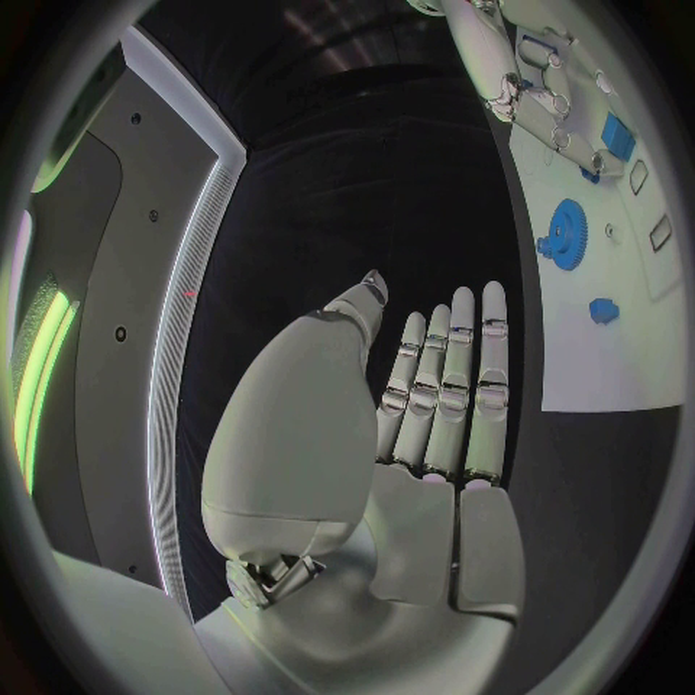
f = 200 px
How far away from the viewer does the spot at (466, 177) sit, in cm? 67.6 cm.
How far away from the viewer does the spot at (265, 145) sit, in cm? 123.5 cm.
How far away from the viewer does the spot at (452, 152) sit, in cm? 72.2 cm.
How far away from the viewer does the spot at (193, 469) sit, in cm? 83.4 cm.
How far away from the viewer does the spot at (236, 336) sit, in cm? 87.3 cm.
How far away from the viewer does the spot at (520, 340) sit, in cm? 46.6 cm.
